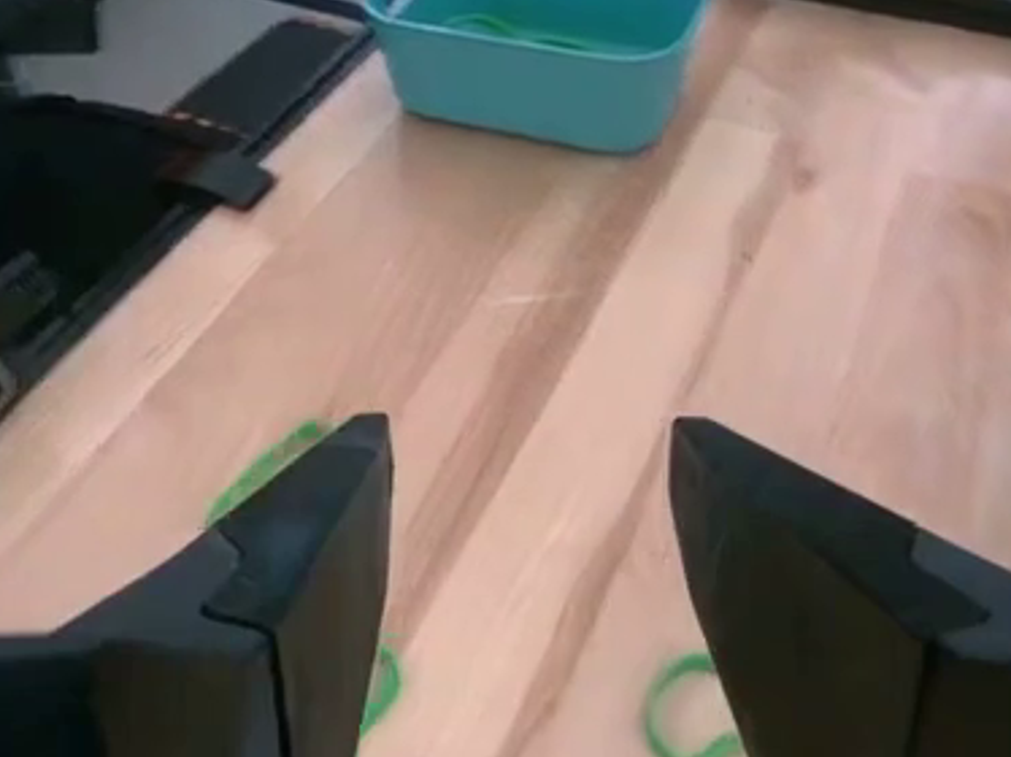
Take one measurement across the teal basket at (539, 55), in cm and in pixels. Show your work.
Actual size ≈ 14.2 cm
Edge pixels: (369, 18), (688, 56)
Size in pixels = √((688 − 369)² + (56 − 18)²) = 321 px
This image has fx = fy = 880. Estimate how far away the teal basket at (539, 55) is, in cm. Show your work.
Depth = focal length × actual size ÷ size in pixels = 880 × 14.2 ÷ 321 = 38.9 cm
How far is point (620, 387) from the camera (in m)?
0.323
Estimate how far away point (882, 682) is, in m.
0.063
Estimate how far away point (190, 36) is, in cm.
203.1
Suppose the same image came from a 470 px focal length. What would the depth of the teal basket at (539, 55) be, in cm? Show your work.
Depth = focal length × actual size ÷ size in pixels = 470 × 14.2 ÷ 321 = 20.8 cm
